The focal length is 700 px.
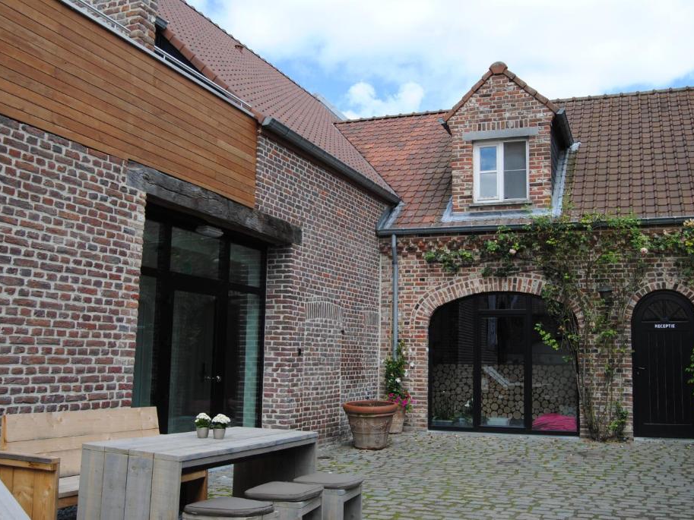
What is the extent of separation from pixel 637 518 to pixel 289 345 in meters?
4.87

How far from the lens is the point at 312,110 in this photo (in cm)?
1459

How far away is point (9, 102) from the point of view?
5.43 m

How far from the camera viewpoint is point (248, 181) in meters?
8.66

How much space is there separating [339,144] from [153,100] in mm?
6758

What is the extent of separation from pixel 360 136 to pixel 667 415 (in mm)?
8748

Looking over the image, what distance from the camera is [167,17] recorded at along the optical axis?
1084 centimetres

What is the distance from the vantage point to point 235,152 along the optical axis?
332 inches

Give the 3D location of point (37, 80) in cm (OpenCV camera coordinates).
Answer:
(-248, -144, 569)

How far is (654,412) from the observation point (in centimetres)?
1080

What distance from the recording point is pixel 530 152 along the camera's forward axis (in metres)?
12.2

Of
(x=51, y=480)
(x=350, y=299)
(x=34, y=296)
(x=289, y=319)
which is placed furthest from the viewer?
(x=350, y=299)

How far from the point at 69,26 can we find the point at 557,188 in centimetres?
886

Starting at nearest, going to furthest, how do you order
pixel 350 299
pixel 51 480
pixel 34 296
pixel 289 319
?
pixel 51 480
pixel 34 296
pixel 289 319
pixel 350 299

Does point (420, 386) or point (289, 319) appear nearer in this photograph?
point (289, 319)

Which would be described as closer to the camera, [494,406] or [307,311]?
[307,311]

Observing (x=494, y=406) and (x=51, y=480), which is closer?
(x=51, y=480)

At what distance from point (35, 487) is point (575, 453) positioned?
729 cm

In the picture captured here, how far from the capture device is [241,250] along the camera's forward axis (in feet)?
30.3

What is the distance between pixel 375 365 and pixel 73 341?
694 centimetres

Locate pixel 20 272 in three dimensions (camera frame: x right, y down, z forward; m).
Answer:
(-2.54, 0.10, 5.51)

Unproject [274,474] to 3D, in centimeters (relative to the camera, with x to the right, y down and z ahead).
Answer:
(-62, 182, 596)

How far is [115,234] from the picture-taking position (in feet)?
21.2
